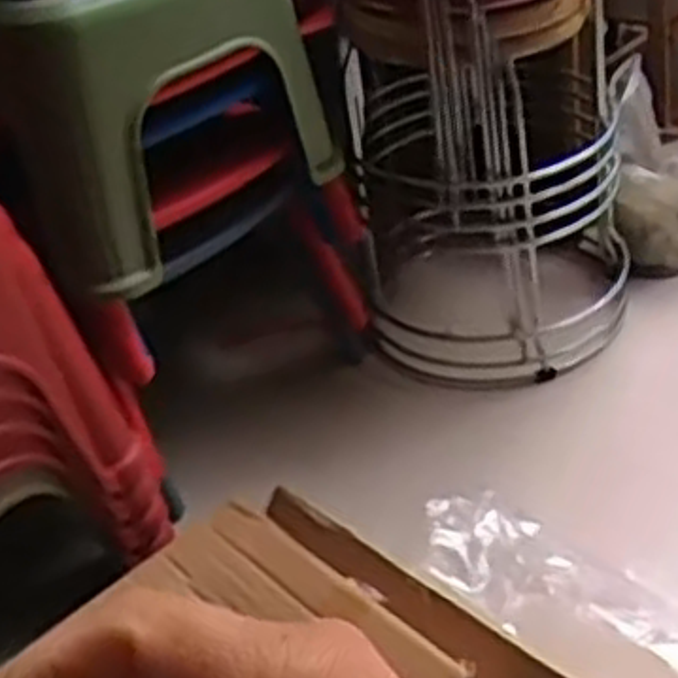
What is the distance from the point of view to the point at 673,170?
5.296 ft

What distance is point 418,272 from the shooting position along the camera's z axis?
5.686 ft

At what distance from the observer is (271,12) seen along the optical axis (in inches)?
49.22

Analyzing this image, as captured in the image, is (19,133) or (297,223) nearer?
(19,133)

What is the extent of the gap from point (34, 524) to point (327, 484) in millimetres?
569

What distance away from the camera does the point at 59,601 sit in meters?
1.268

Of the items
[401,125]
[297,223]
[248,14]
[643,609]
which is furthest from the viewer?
[401,125]

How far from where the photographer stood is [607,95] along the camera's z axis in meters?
1.476

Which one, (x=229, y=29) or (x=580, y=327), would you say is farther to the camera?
(x=580, y=327)

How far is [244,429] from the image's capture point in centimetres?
171.7

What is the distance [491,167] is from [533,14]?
0.599 ft

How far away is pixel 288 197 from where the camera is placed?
4.741ft

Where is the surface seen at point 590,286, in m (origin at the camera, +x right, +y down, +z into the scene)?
(0.360, -0.075, 1.666)

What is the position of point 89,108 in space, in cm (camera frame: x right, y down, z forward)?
(-23.8, -22.0, 113.3)

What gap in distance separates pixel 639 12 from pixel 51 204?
992 millimetres

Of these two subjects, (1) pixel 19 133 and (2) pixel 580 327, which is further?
(2) pixel 580 327

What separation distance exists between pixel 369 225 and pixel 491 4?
1.129 feet

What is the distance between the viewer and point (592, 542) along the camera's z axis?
1722mm

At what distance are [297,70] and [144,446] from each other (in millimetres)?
444

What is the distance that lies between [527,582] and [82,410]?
1.542 ft

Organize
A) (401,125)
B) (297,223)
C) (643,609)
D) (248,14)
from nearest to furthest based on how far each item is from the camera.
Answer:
1. (643,609)
2. (248,14)
3. (297,223)
4. (401,125)

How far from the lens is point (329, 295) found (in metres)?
1.575

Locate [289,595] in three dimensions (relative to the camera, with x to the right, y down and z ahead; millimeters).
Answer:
(-45, 243, 1150)
